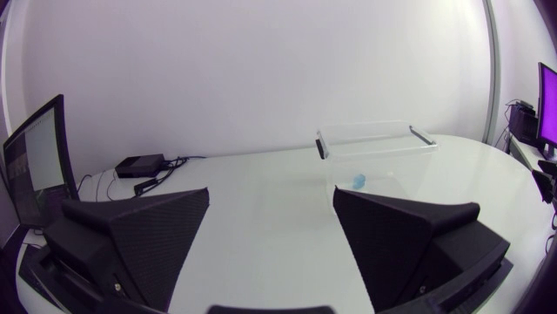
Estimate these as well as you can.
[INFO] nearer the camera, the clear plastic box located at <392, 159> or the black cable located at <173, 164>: The clear plastic box.
